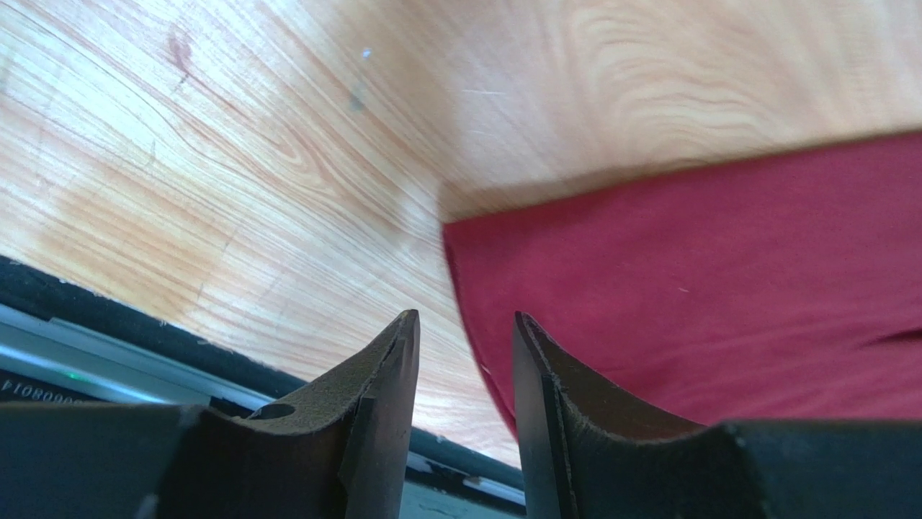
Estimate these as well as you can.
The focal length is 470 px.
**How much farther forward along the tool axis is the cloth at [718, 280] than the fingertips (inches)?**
1.8 inches

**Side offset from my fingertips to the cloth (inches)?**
right: 4.4 inches

